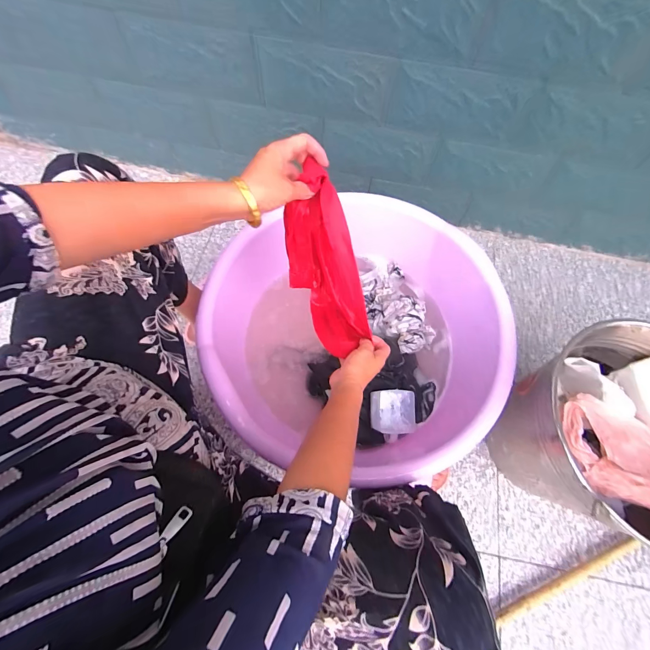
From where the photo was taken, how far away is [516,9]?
50.3 cm

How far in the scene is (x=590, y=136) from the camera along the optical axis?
0.643 meters

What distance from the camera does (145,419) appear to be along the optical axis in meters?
0.340

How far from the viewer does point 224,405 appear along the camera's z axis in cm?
50.9

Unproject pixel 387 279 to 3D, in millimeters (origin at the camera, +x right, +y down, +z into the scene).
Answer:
(155, -113, 790)

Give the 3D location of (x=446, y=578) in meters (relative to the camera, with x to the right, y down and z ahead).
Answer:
(0.103, 0.216, 0.273)

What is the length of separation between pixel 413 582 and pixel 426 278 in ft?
1.983

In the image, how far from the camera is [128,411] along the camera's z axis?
0.335m

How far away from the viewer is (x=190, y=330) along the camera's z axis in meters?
0.766

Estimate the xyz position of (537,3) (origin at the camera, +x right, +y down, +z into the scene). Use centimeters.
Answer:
(32.5, -49.3, 49.2)

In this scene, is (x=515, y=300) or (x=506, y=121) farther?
(x=515, y=300)

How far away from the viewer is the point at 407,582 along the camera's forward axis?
276 mm

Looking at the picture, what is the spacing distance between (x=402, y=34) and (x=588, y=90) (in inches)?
13.80

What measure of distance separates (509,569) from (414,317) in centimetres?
52.2

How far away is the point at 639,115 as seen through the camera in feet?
1.930

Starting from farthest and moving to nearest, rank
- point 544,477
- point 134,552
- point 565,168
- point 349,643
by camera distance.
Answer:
point 565,168 > point 544,477 > point 349,643 > point 134,552

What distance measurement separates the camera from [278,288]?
762 mm

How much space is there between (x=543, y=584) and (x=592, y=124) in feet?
2.907

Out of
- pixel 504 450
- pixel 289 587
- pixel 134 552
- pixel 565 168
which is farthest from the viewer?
pixel 565 168

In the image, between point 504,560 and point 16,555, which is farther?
point 504,560

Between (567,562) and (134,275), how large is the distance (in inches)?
36.40

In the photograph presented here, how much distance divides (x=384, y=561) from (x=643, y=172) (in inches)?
35.17
